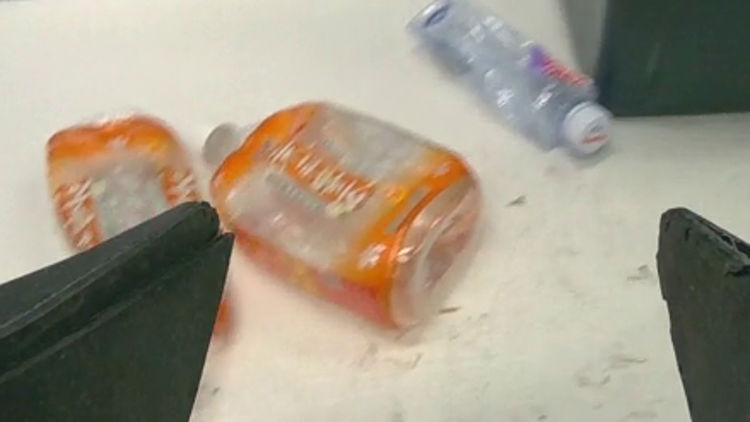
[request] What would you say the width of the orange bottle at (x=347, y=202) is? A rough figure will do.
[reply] 11 centimetres
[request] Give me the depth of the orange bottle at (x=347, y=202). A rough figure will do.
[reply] 42 centimetres
